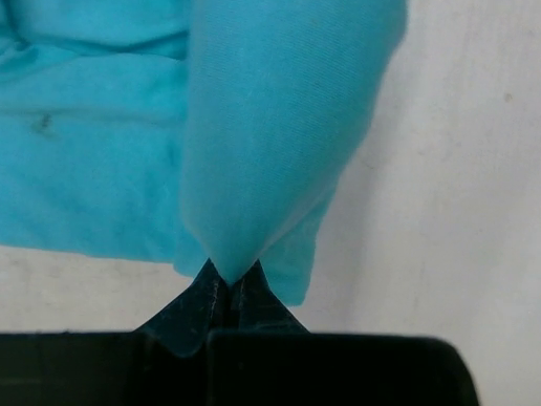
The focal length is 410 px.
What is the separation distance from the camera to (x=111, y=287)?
0.664ft

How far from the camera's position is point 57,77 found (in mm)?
163

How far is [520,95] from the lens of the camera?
188 millimetres

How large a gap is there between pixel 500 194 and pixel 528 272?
0.159 feet

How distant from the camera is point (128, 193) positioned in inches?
7.15

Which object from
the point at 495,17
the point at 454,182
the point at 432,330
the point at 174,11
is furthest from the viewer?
the point at 432,330

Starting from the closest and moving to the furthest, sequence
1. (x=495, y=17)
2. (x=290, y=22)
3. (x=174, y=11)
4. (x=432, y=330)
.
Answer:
(x=290, y=22)
(x=174, y=11)
(x=495, y=17)
(x=432, y=330)

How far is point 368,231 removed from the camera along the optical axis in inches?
7.98

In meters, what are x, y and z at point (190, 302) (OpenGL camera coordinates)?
(-0.019, -0.024, -0.096)

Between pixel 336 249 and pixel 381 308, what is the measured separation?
0.143 feet

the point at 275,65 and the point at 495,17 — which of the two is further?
the point at 495,17

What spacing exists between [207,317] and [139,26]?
0.122 m

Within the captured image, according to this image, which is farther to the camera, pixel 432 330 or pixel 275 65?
pixel 432 330

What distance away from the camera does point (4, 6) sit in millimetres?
148

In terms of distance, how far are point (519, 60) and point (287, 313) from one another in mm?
163

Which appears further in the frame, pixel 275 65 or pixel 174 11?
pixel 174 11

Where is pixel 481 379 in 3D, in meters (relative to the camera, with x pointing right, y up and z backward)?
(0.121, -0.101, -0.236)

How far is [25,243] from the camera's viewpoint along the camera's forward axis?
19.1 cm

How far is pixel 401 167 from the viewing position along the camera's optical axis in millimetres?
194

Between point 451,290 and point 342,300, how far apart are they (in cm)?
5.7

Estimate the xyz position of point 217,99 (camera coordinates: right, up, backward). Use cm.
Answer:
(-1.6, 3.2, -12.7)

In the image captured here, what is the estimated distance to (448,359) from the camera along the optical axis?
33 millimetres
